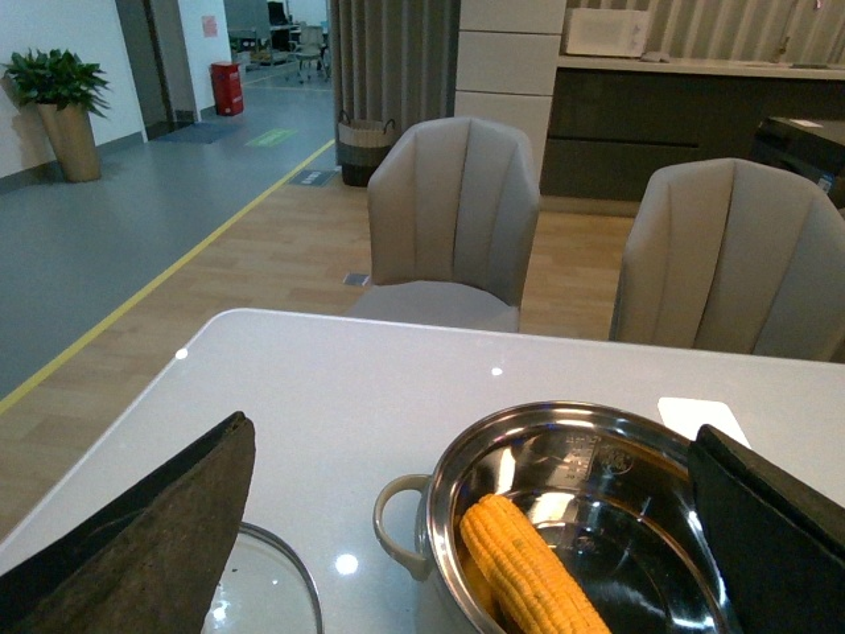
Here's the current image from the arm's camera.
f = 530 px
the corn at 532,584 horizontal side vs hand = right
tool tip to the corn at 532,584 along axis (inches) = 5.2
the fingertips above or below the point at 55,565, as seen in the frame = above
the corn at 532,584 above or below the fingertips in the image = below
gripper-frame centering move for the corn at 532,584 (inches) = right by 2.5, down by 9.7
